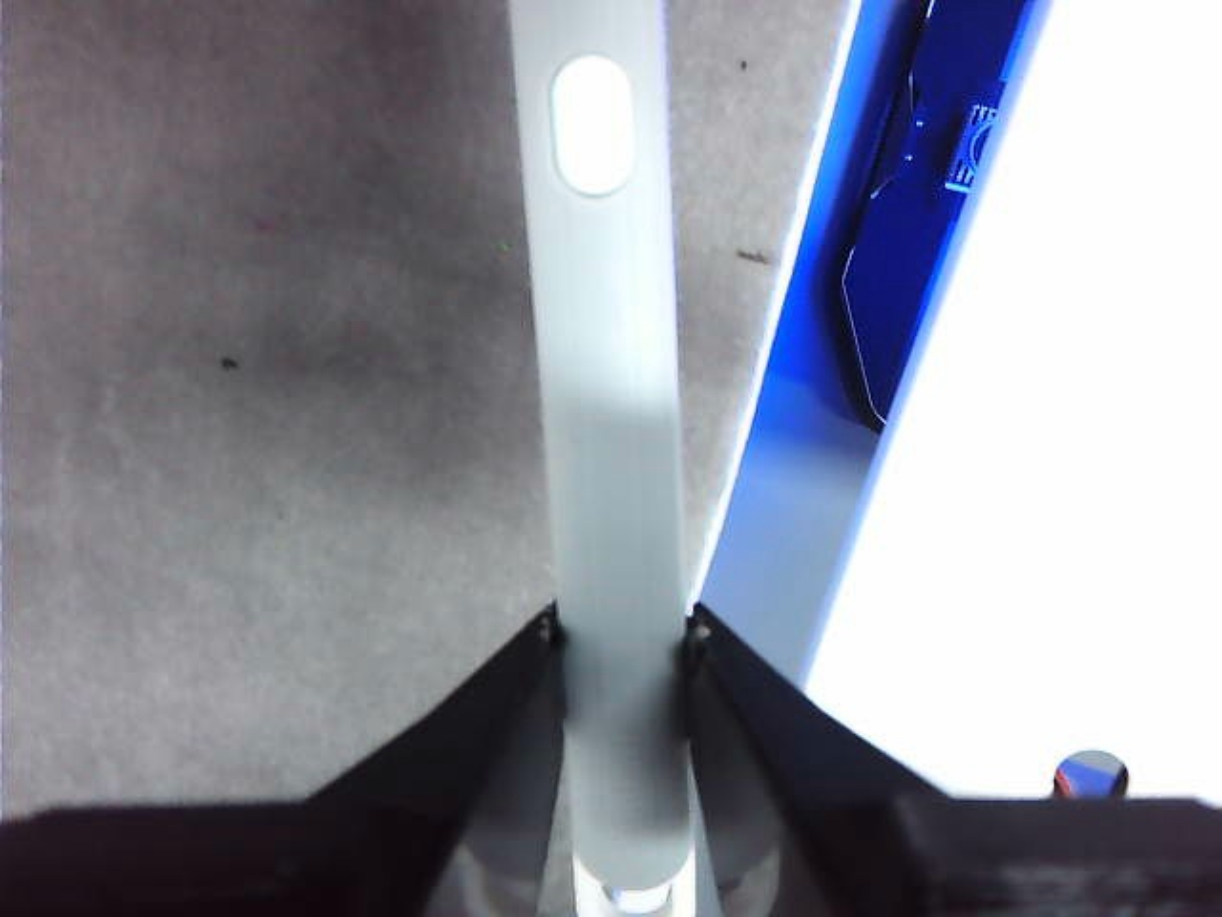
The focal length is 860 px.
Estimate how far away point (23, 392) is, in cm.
27.8
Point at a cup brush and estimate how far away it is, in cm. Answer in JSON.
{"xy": [611, 383], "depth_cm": 11.2}
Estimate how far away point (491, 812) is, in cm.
8.8
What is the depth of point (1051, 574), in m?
0.238
